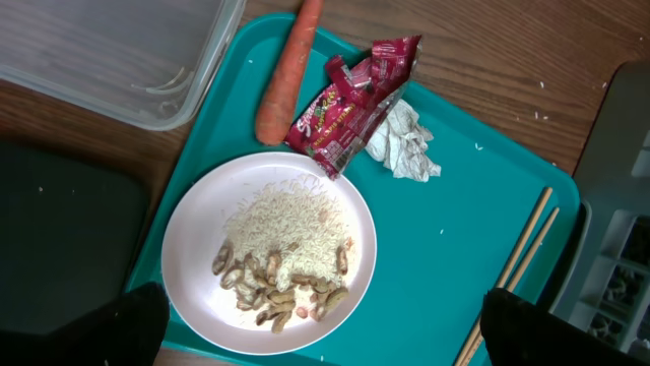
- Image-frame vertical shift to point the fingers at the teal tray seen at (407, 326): Down.
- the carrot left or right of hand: Left.
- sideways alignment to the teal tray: Right 0.090 meters.
